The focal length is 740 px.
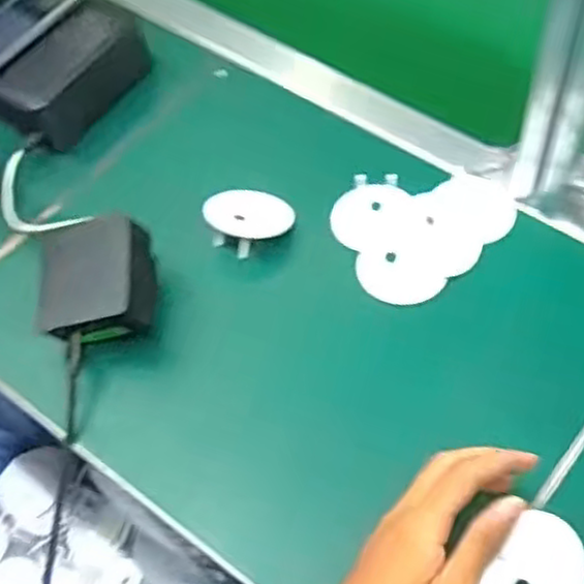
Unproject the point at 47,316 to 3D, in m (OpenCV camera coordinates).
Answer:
(-0.164, 0.020, 0.521)

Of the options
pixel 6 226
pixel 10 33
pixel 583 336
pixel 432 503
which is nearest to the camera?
pixel 432 503

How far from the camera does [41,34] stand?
673mm

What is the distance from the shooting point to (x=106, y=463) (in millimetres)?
501

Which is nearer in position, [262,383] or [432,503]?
[432,503]

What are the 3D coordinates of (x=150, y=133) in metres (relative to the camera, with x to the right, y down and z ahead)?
(-0.115, -0.127, 0.660)

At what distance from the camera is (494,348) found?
1.707ft

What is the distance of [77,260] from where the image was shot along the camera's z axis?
52.1 cm

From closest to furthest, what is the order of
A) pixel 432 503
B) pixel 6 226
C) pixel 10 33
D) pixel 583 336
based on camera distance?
pixel 432 503 < pixel 583 336 < pixel 6 226 < pixel 10 33

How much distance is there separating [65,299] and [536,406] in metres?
0.333

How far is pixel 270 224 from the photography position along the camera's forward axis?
0.567 metres

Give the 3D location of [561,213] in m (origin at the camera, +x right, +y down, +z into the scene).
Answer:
(0.201, -0.058, 0.547)

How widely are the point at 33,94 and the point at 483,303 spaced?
38.8 centimetres

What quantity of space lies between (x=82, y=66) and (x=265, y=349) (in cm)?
29.1

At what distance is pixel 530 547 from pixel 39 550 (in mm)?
644

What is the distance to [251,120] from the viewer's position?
670 millimetres

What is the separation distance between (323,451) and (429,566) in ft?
0.597

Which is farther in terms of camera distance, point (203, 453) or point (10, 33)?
point (10, 33)

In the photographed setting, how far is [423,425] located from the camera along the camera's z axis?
52.1 cm

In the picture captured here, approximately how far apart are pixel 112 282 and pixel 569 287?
31.6 cm

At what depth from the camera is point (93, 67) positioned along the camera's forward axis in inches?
25.98

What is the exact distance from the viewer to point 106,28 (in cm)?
67.8

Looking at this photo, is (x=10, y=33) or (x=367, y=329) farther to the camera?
(x=10, y=33)
